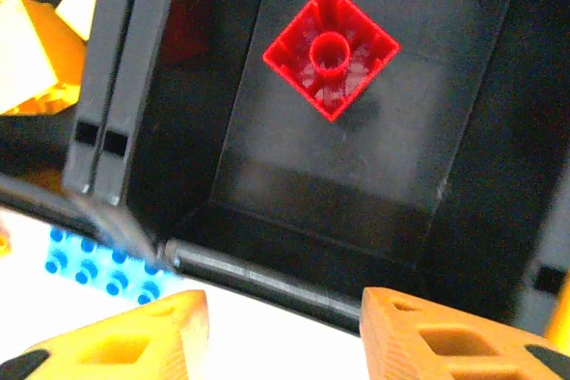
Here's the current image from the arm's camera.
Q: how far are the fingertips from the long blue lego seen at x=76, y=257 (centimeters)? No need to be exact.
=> 13 centimeters
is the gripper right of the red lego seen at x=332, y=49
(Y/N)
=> N
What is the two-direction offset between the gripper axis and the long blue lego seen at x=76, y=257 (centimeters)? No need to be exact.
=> left 10 centimeters, down 4 centimeters
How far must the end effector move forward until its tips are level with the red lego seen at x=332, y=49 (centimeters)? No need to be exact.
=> 7 centimeters
